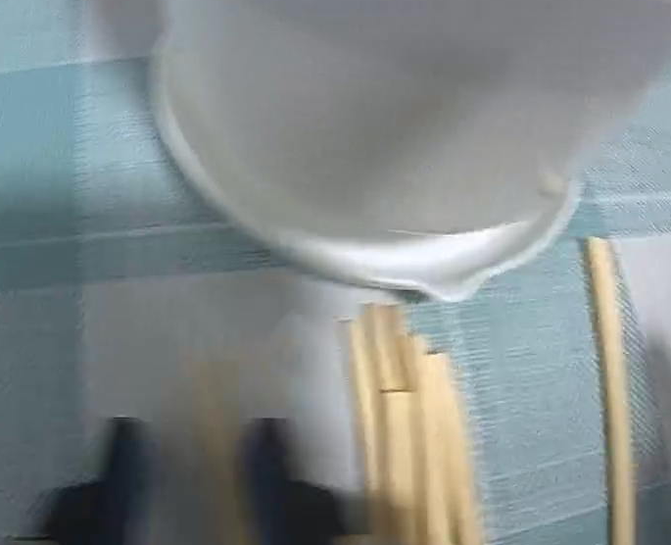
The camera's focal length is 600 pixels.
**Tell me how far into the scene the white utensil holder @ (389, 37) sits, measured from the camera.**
~7.1 cm

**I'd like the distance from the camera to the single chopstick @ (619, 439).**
~14.0 cm

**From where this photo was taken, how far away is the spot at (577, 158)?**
~10.4 cm

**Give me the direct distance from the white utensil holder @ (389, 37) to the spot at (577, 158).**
~5.1 cm

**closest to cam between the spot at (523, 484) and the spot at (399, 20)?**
the spot at (399, 20)

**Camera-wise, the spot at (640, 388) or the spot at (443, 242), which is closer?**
the spot at (443, 242)

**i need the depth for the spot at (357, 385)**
~13.3 cm

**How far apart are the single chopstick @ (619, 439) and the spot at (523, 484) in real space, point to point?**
~3.2 cm

